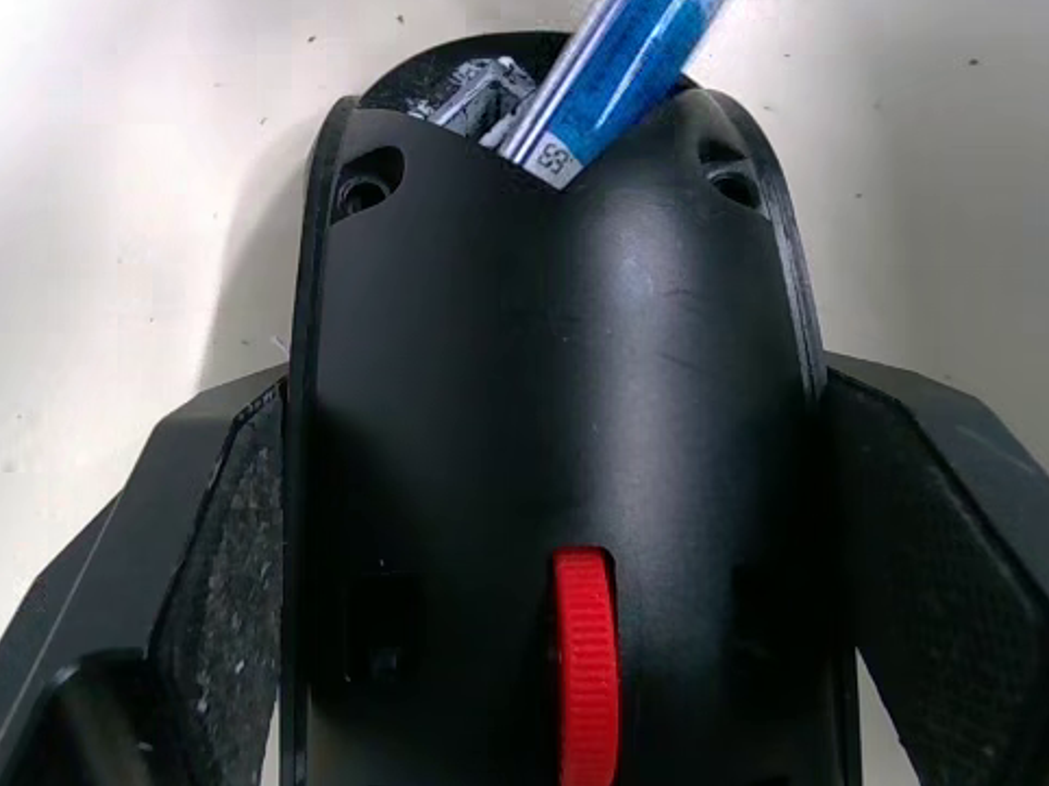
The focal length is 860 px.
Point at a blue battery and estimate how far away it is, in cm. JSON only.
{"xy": [619, 68], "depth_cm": 10.5}
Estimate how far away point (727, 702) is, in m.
0.077
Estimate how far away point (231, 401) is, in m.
0.082
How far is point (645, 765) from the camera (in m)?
0.074
